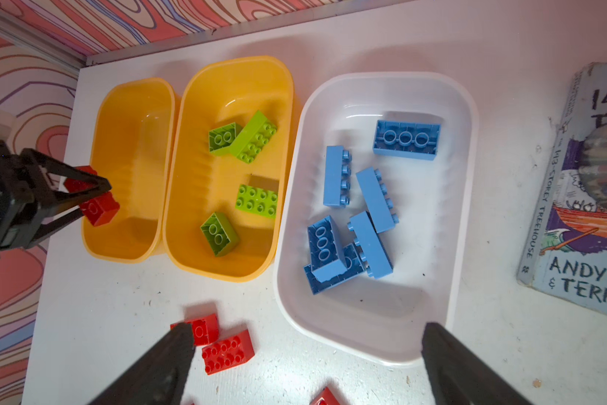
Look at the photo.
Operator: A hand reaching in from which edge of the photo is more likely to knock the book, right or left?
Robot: right
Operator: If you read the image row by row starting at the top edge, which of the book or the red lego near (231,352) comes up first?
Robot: the book
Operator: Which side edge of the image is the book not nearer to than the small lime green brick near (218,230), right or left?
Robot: left
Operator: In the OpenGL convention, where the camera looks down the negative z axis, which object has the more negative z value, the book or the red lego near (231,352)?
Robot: the red lego
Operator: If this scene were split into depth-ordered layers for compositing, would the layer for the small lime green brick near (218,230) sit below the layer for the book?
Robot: yes
